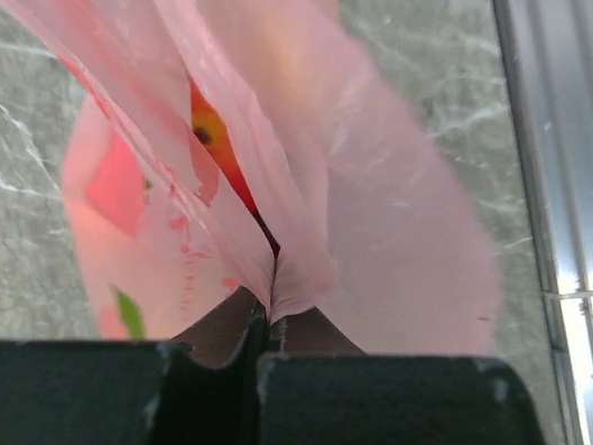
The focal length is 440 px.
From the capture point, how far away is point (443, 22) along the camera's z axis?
0.307 m

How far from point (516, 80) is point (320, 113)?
13.8 centimetres

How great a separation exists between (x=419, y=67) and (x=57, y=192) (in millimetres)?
278

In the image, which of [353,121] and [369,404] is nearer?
[369,404]

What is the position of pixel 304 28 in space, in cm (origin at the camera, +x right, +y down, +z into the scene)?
(0.6, -13.4, 30.2)

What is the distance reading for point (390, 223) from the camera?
0.296 m

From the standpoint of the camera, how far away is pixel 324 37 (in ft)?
1.004

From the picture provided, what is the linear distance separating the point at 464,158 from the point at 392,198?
5.7cm

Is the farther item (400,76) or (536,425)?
(400,76)

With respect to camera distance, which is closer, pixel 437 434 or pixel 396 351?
pixel 437 434

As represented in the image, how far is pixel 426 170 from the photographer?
0.299 m

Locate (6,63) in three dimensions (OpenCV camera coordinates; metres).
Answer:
(-0.225, -0.124, 0.335)

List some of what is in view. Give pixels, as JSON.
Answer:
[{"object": "orange fruit", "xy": [207, 131]}]

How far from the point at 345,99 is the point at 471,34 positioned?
10.0 cm

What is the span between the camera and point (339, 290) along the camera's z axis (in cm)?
29.3

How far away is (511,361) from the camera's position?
0.285 metres

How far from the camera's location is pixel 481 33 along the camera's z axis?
30.4 cm

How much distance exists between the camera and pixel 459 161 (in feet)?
0.980
